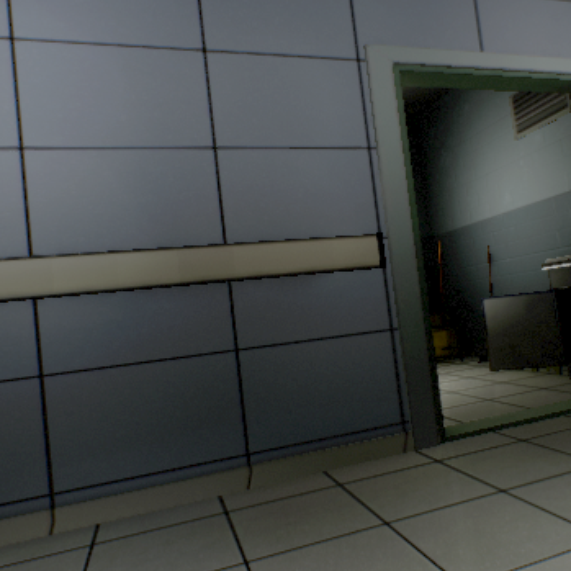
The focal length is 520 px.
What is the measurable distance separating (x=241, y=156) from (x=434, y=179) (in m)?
4.78

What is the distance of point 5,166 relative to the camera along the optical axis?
7.80 ft

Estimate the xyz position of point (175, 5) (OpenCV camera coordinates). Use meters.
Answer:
(-0.51, -1.36, 2.60)

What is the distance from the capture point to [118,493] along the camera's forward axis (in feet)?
7.78

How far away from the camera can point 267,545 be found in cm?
183

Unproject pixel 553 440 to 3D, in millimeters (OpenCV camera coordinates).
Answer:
(1346, 777, 2481)

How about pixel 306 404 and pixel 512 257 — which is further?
pixel 512 257

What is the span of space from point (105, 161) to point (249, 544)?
67.8 inches

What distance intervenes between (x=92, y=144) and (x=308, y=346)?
1.36 m

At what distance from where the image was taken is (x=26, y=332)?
2.34 metres

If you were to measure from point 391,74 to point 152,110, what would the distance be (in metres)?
1.28

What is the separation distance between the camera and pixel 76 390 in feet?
7.77

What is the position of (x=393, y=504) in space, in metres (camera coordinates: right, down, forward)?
(0.43, 0.85, 2.01)

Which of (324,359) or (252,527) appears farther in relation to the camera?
(324,359)

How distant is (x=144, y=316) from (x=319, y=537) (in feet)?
4.01

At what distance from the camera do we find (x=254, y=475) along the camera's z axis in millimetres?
2486

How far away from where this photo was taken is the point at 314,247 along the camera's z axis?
260cm

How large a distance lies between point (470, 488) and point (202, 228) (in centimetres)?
165

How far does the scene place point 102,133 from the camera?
2477mm

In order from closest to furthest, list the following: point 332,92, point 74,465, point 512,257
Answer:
point 74,465
point 332,92
point 512,257

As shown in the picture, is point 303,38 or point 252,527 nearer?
point 252,527

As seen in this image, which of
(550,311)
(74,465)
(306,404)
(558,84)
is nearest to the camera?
(74,465)

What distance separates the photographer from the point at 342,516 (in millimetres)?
1977
